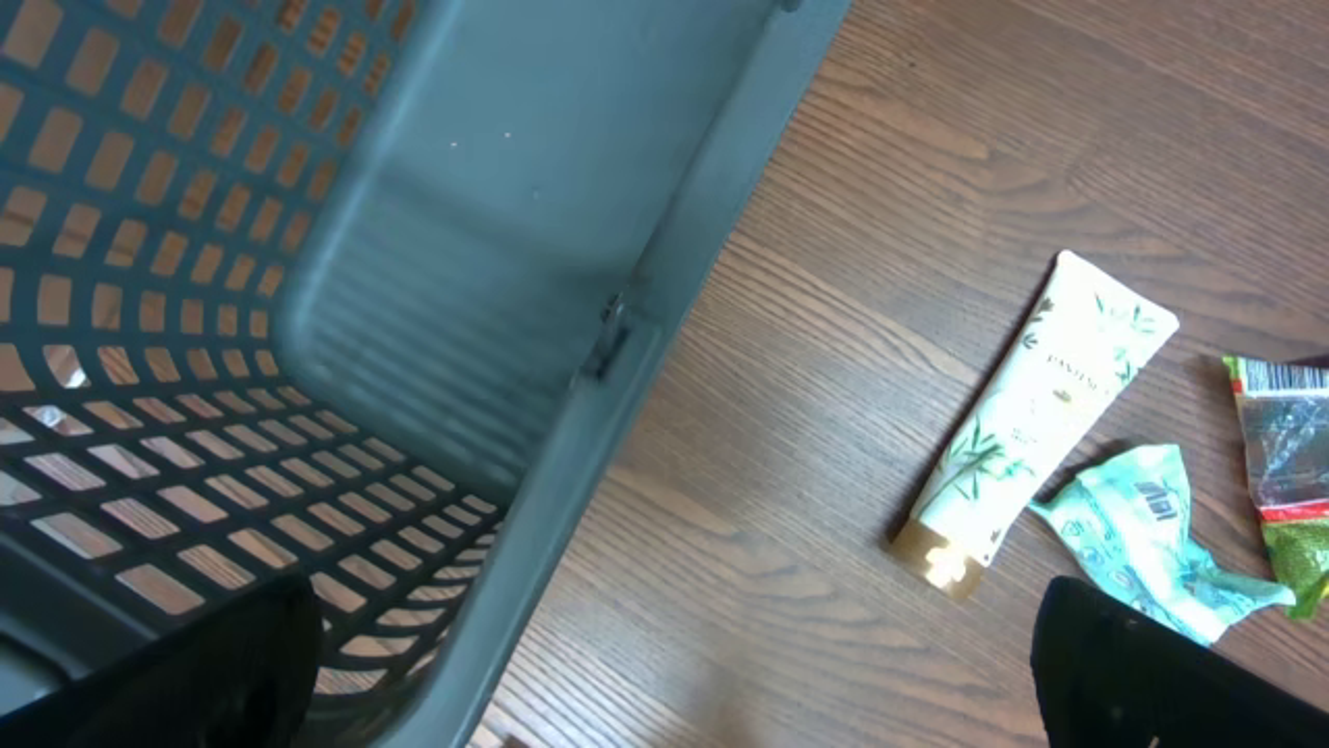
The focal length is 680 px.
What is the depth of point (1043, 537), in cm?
40.8
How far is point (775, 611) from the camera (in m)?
0.426
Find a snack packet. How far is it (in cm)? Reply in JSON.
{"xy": [1280, 391], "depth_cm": 38.9}
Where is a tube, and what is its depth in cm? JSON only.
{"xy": [1095, 331], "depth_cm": 39.0}
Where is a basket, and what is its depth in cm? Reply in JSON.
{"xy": [370, 208], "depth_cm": 46.3}
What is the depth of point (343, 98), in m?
0.426
